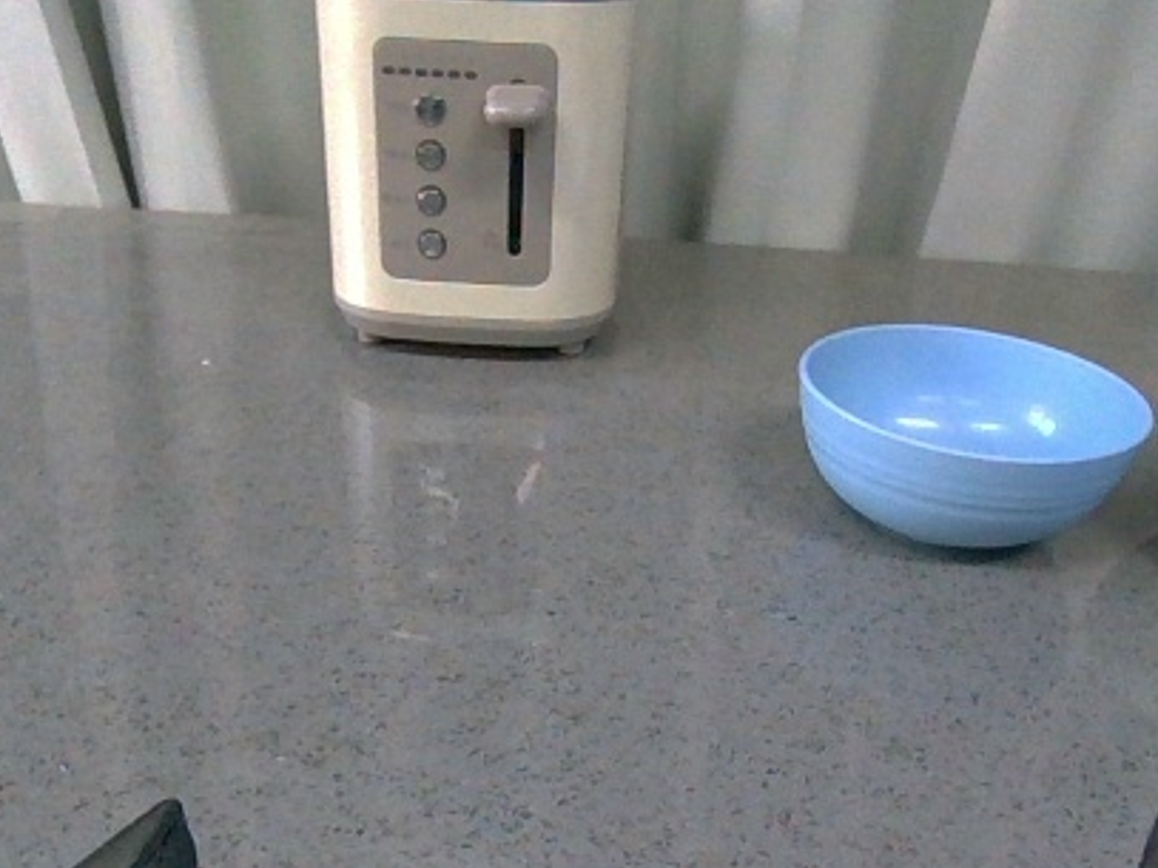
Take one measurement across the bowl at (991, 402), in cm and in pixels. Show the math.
Real span ≈ 12.2 cm
Edge pixels: (806, 436), (1145, 436)
Apparent span = 1145 - 806 = 339 px
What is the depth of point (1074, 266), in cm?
80.7
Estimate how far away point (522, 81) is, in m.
0.506
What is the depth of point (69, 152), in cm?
79.8
